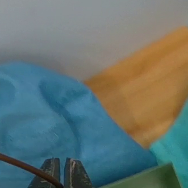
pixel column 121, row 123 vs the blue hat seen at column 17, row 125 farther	pixel column 121, row 123
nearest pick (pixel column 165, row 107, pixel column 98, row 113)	pixel column 98, row 113
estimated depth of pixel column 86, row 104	34.6 cm
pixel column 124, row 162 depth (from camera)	38.1 cm
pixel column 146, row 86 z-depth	46.6 cm
